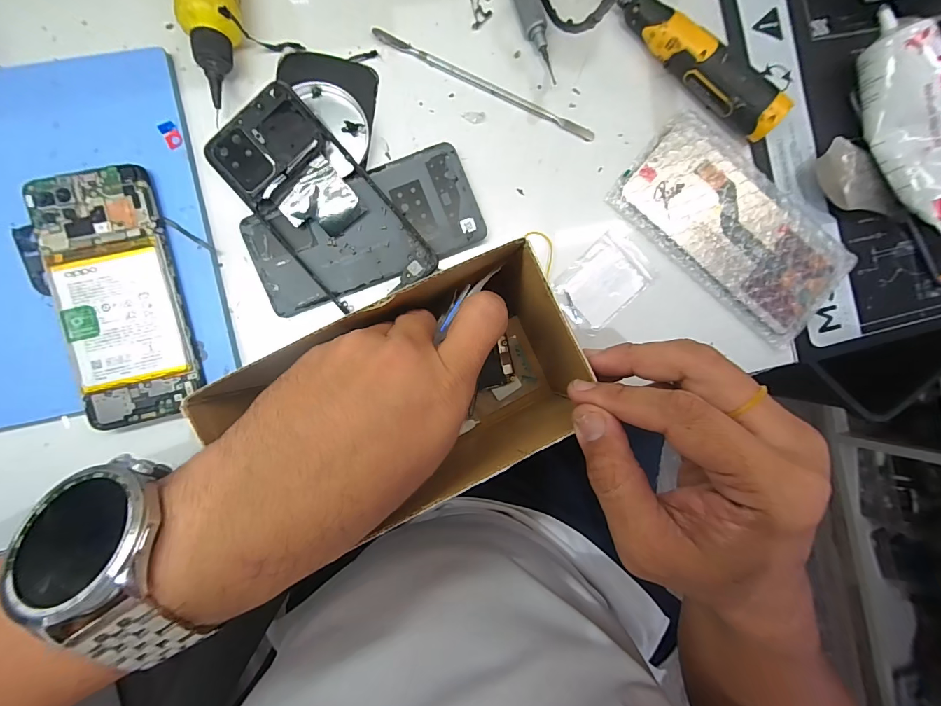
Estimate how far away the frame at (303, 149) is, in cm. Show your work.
Opposite edges: (255, 96), (417, 281)
Physical size parallel to the image plane: about 16.4 cm
Size in pixels = sqrt((417 - 255)^2 + (281 - 96)^2) = 246 px
Focal length: about 400 px
Distance = focal length * physical size / size in pixels = 400 * 16.4 / 246 = 26.7 cm
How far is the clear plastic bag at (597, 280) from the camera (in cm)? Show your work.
Opposite edges: (567, 315), (638, 247)
Physical size parallel to the image plane: about 7.2 cm
Size in pixels = sqrt((638 - 567)^2 + (315 - 247)^2) = 98 px
Distance = focal length * physical size / size in pixels = 400 * 7.2 / 98 = 29.4 cm
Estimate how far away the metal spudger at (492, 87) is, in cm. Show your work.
Opposite edges: (371, 31), (593, 138)
Physical size parallel to the image plane: about 17.7 cm
Size in pixels = sqrt((593 - 371)^2 + (138 - 31)^2) = 246 px
Distance = focal length * physical size / size in pixels = 400 * 17.7 / 246 = 28.8 cm
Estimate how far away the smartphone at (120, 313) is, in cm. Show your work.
Opposite edges: (74, 173), (140, 423)
Physical size parallel to the image plane: about 16.2 cm
Size in pixels = sqrt((140 - 74)^2 + (423 - 173)^2) = 259 px
Distance = focal length * physical size / size in pixels = 400 * 16.2 / 259 = 25.0 cm
